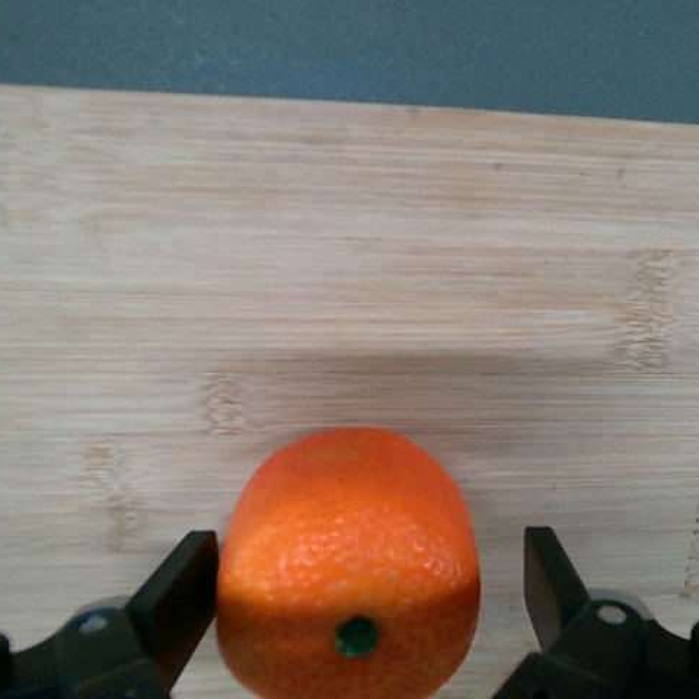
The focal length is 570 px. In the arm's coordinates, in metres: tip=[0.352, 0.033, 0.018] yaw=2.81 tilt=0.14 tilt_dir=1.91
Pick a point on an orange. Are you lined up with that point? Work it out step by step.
Orange: at (348, 578)
Going straight down, the gripper lands at: (373, 569)
Gap right in the image: about -0.006 m
Gap up in the image: about 0.027 m
Image right, in the arm's axes = (cos(yaw), sin(yaw)) = (cos(2.81), sin(2.81)) = (-0.946, 0.326)
Image up, in the arm's axes = (-sin(yaw), cos(yaw)) = (-0.326, -0.946)
Move = gap right * image right + gap up * image up = -0.006 * (-0.946, 0.326) + 0.027 * (-0.326, -0.946) = (-0.003, -0.027) m
New position = tip + move = (0.352, 0.033) + (-0.003, -0.027) = (0.349, 0.006) m
Distance to move = sqrt((-0.003)^2 + (-0.027)^2) = 0.027 m
Lined up (within 0.02 m)? 0.027 >= 0.02, so no
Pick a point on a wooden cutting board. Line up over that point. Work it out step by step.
Wooden cutting board: at (190, 283)
Going straight down, the gripper lands at: (373, 569)
Gap right in the image: about -0.048 m
Gap up in the image: about 0.084 m
Image right, in the arm's axes = (cos(yaw), sin(yaw)) = (cos(2.81), sin(2.81)) = (-0.946, 0.326)
Image up, in the arm's axes = (-sin(yaw), cos(yaw)) = (-0.326, -0.946)
Move = gap right * image right + gap up * image up = -0.048 * (-0.946, 0.326) + 0.084 * (-0.326, -0.946) = (0.018, -0.095) m
New position = tip + move = (0.352, 0.033) + (0.018, -0.095) = (0.370, -0.062) m
Distance to move = sqrt(0.018^2 + (-0.095)^2) = 0.097 m
Lined up already (within 0.02 m)? 0.097 >= 0.02, so no
